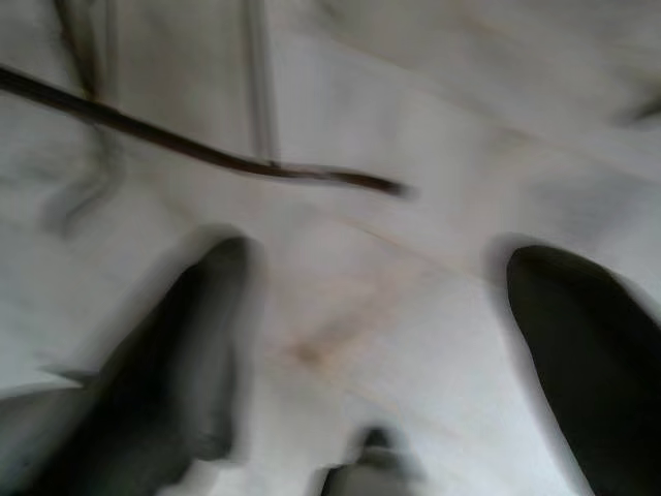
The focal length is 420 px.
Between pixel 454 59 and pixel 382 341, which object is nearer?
pixel 382 341

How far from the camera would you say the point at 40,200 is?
2.832 feet

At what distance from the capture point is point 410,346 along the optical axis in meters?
0.65

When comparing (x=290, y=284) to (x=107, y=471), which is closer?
(x=107, y=471)

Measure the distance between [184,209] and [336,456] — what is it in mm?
519

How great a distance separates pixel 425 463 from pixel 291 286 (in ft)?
1.10

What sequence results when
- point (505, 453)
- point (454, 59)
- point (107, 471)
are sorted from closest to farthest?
1. point (107, 471)
2. point (505, 453)
3. point (454, 59)

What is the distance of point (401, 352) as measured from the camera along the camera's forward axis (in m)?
0.65

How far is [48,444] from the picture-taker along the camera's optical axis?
0.199ft

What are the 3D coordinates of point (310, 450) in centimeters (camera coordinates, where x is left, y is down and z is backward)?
(3.2, 31.3, -64.0)

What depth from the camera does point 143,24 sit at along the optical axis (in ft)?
2.90

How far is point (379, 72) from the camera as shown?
0.84 meters

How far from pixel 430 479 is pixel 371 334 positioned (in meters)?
0.22

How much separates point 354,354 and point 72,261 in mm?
607

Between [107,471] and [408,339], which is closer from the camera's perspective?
[107,471]

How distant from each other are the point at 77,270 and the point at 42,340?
0.15 m

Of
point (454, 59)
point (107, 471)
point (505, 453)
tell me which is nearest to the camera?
point (107, 471)

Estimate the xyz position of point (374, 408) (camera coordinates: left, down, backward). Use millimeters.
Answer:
(-66, 248, -638)

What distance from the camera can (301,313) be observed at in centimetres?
68.1

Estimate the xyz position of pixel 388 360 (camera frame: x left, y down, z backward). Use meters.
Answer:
(-0.089, 0.176, -0.648)

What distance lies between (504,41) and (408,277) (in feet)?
1.81

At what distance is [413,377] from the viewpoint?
2.092 feet

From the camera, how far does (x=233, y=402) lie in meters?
0.10
